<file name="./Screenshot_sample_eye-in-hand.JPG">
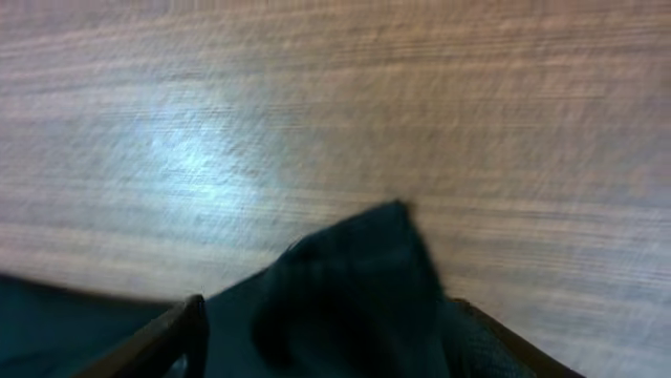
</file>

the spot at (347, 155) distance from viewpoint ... 0.120 metres
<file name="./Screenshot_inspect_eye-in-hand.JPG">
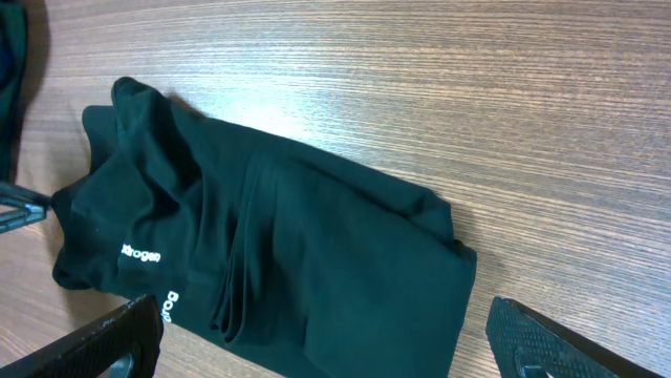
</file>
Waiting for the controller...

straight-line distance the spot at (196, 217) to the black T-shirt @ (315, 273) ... 0.121 metres
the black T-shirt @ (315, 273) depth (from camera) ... 0.254 metres
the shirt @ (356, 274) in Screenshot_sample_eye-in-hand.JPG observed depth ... 0.121 metres
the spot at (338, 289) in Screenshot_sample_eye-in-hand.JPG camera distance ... 0.123 metres
